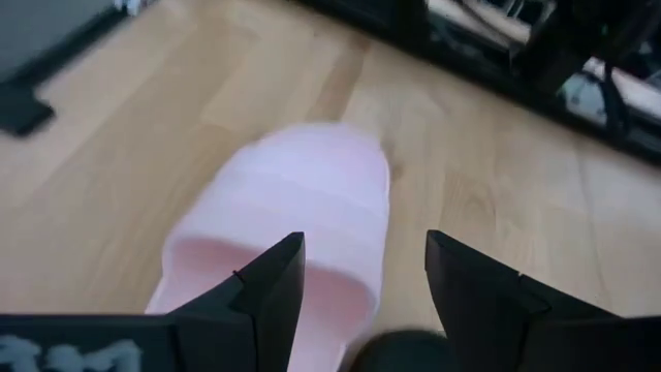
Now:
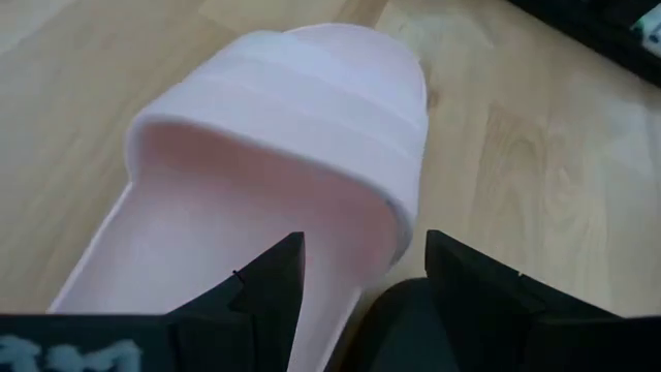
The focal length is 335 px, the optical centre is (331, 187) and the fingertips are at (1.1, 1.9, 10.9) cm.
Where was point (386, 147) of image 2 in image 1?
[356, 237]
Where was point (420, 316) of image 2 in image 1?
[395, 360]
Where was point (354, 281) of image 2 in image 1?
[338, 341]
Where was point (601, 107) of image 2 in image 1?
[538, 158]
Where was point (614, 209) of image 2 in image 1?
[554, 249]
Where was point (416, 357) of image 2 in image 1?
out of view
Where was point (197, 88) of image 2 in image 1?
[212, 206]
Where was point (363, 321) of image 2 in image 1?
[350, 370]
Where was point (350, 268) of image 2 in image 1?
[334, 333]
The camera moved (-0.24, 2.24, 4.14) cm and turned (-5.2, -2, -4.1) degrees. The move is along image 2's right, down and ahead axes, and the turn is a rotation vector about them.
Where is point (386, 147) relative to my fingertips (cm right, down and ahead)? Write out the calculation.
Same point in image 1: (356, 237)
Lens distortion: small
With the camera's turn undone = (356, 237) rotated by (5.2, 2, 4.1) degrees = (365, 208)
Disparity in y = 208 - 147 = 61 px
Pixels from centre = 208 - 187 = 21 px
Depth = (focal length * move down - pixels from centre * move ahead) / disparity = (335 * 2.24 - 21 * 4.14) / 61 = (750.4 - 86.94) / 61 = 663.46 / 61 = 10.9 cm
Right of the camera = (x - centre x) * depth / focal length = (386 - 331) * 10.9 / 335 = 1.8 cm
Down from the camera = (y - centre y) * depth / focal length = (147 - 187) * 10.9 / 335 = -1.3 cm
From the fingertips = (right, down, depth) - fingertips = (1.8, -1.3, 10.9) - (1.1, 1.9, 10.9) = (0.7, -3.2, 0.0) cm
Between the fingers? no
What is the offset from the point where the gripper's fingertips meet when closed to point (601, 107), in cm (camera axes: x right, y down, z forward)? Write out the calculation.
Same point in image 1: (538, 158)
Lens distortion: small
With the camera's turn undone = (538, 158) rotated by (5.2, 2, 4.1) degrees = (559, 142)
Disparity in x = 559 - 601 = -42 px
Pixels from centre = 559 - 331 = 228 px
Depth = (focal length * move right - pixels from centre * move ahead) / disparity = (335 * (-0.24) - 228 * 4.14) / (-42) = (-80.4 - 943.92) / (-42) = -1024.32 / (-42) = 24.4 cm
Right of the camera: about 19.9 cm
Down from the camera: about -5.8 cm
From the fingertips = (right, down, depth) - fingertips = (19.9, -5.8, 24.4) - (1.1, 1.9, 10.9) = (18.8, -7.7, 13.5) cm
Between the fingers? no
